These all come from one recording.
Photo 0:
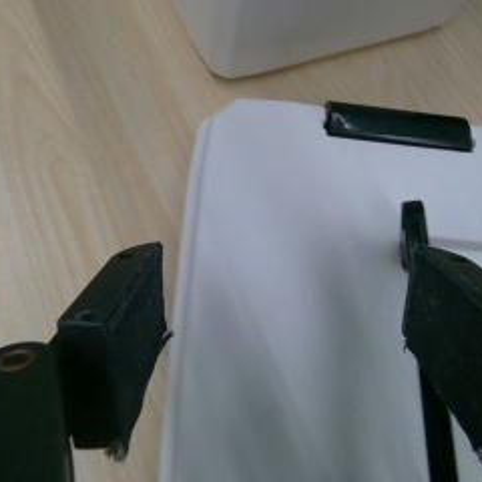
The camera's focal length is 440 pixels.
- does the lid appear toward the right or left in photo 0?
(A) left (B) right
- B
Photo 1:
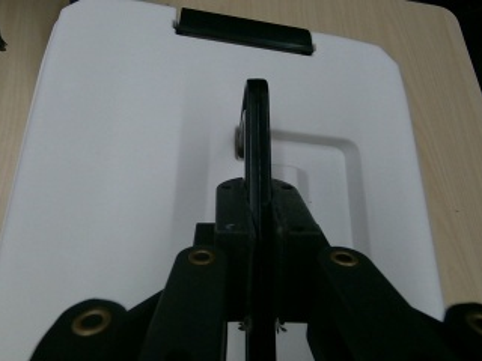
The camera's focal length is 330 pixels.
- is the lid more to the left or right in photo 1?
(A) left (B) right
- A
